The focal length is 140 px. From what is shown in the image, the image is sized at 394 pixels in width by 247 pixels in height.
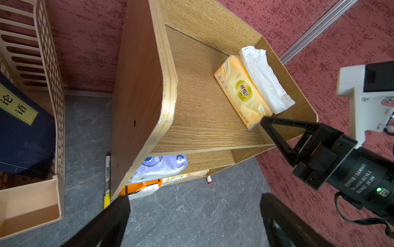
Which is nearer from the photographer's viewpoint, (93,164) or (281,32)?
(93,164)

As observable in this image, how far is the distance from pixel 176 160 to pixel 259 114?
171mm

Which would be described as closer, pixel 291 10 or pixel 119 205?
pixel 119 205

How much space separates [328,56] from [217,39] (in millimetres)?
552

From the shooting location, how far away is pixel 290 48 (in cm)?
65.9

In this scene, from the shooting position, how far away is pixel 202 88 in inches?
9.67

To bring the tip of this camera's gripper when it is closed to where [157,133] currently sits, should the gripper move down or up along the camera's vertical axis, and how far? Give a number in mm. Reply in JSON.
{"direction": "up", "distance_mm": 43}

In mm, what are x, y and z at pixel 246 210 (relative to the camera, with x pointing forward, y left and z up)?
(568, -210, -337)

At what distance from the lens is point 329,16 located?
1.800ft

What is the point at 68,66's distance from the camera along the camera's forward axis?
1.281ft

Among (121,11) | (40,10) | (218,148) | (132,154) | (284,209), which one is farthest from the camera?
(121,11)

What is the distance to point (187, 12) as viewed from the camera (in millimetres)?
276

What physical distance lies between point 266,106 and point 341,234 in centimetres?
71.0

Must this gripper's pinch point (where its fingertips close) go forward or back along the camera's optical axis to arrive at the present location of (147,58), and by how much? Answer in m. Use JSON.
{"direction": "forward", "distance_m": 0.026}

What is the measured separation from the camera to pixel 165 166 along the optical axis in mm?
244

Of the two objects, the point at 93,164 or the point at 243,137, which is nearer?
the point at 243,137

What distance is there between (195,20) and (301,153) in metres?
0.301

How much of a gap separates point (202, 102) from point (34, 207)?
0.401 meters

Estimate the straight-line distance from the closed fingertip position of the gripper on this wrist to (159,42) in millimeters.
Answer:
110

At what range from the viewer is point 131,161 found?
160mm

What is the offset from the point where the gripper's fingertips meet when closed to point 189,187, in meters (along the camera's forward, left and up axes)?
(0.392, 0.022, -0.162)

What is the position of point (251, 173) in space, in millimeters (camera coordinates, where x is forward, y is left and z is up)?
(693, -281, -236)

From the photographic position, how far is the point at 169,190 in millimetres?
446

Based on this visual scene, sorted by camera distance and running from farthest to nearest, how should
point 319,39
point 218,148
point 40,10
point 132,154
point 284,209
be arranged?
point 319,39 > point 40,10 > point 218,148 > point 132,154 > point 284,209

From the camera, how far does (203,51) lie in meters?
0.316

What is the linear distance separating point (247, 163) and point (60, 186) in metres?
0.695

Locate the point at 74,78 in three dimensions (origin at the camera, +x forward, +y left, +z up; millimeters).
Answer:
(431, 377, 128)
